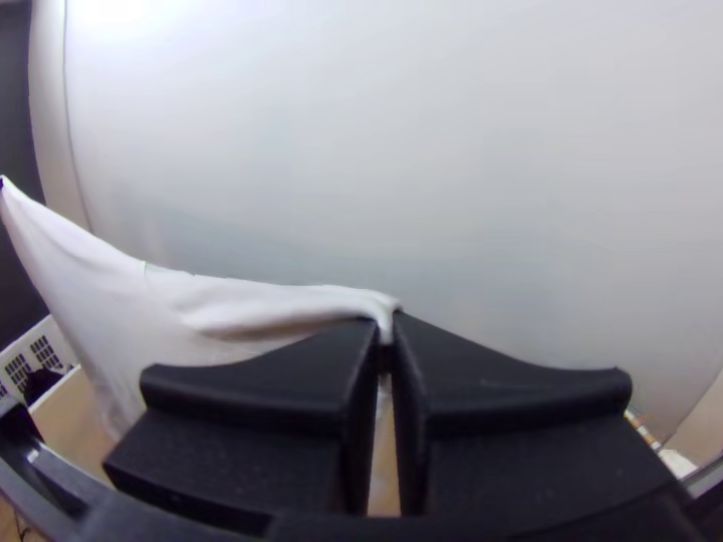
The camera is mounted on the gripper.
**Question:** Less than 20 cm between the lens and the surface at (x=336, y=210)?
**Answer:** No.

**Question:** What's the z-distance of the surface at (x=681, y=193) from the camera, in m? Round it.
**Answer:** About 0.34 m.

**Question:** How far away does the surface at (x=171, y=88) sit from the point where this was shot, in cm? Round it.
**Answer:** About 55 cm.

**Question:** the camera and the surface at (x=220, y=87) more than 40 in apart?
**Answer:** No.

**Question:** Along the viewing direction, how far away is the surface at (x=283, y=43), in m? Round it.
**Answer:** Approximately 0.44 m.

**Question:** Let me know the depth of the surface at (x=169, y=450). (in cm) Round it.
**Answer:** Looks like 3 cm.

